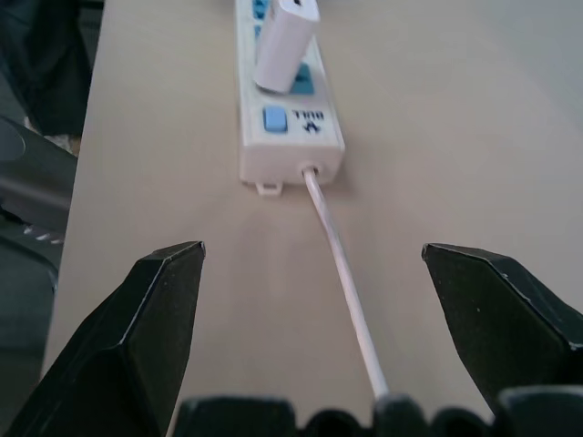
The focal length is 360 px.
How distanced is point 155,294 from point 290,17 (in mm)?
156

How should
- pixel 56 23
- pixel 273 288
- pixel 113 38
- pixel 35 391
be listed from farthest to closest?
pixel 56 23 → pixel 113 38 → pixel 273 288 → pixel 35 391

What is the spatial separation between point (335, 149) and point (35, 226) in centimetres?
33.9

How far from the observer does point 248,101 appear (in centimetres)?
20.0

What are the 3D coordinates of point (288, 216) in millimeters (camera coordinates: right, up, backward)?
(1, 1, -209)

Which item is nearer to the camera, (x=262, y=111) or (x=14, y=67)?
(x=262, y=111)

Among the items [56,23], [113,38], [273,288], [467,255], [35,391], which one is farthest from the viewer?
[56,23]

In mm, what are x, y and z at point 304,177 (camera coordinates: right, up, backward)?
(10, 23, -205)

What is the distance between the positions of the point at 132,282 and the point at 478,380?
0.251ft

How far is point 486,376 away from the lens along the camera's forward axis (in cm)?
7.4

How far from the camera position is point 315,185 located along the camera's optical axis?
0.199 metres

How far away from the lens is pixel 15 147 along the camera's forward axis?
32.4 centimetres

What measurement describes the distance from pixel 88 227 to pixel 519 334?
184 mm

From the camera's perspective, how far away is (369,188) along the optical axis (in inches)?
9.22

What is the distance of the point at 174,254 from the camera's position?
8.0 centimetres

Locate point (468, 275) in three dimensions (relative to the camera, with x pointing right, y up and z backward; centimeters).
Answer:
(4.1, -1.3, -8.0)

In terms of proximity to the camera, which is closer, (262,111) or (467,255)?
(467,255)

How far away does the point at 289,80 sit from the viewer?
201 mm

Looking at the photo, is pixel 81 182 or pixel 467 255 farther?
pixel 81 182

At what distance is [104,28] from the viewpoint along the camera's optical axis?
0.275 metres

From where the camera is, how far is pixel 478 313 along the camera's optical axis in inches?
3.06

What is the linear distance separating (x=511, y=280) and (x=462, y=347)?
0.025 metres

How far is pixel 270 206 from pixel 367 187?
6.8 centimetres
